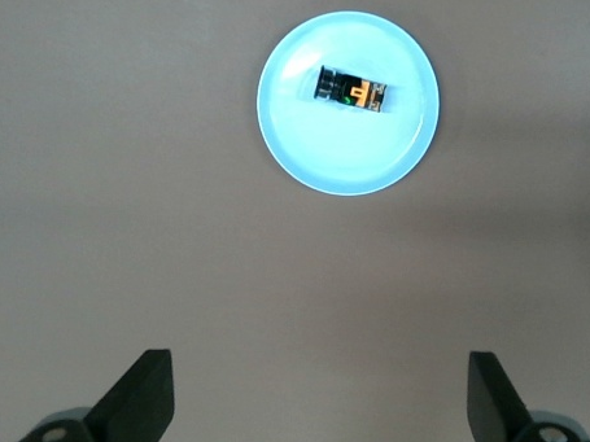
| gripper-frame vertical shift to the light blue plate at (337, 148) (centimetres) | up: 7.3 |
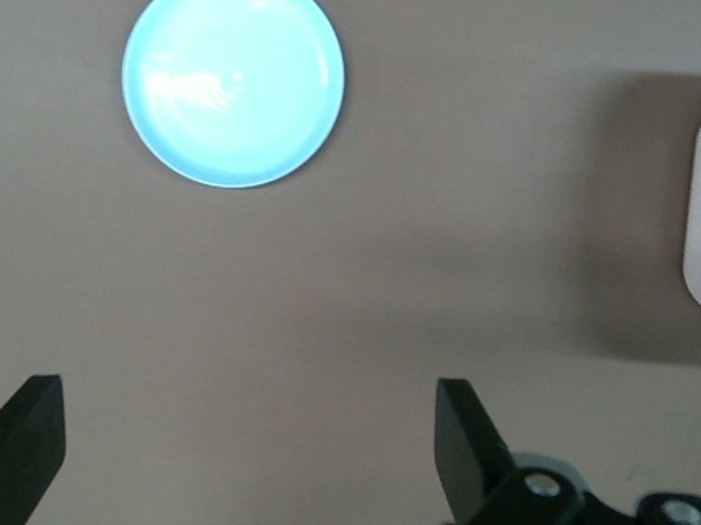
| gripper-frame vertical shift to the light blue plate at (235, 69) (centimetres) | up: 11.9 |
